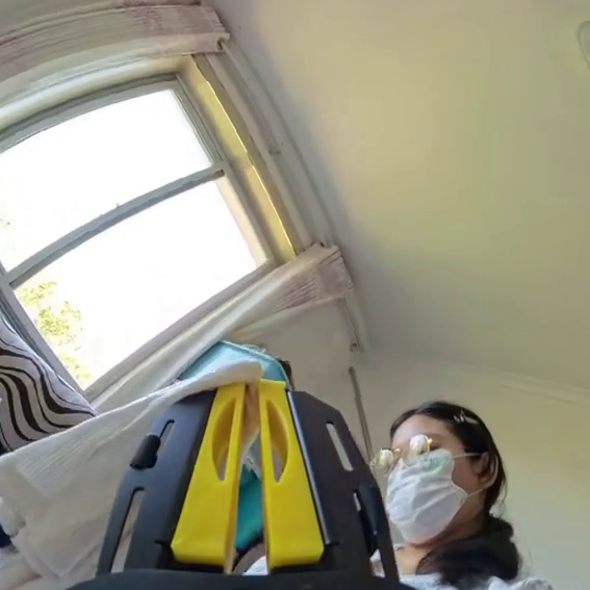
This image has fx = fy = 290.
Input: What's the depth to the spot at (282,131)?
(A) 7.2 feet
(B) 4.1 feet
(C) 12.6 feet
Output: A
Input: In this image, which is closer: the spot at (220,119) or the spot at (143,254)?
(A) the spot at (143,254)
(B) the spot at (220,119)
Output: A
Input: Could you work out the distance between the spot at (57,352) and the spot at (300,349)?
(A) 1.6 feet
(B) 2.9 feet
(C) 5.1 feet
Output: C
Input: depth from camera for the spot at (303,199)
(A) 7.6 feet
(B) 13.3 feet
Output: A
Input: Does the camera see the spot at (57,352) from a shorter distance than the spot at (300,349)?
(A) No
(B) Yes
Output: B
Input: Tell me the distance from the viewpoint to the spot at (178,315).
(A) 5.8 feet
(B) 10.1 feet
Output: A
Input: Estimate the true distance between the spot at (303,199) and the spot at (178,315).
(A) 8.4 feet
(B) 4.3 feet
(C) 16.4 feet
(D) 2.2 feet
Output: B
